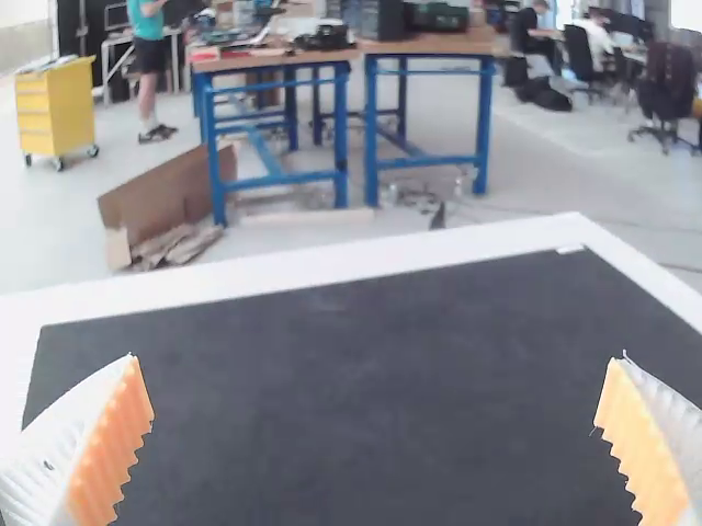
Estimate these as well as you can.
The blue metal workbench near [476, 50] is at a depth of 302.3 centimeters.
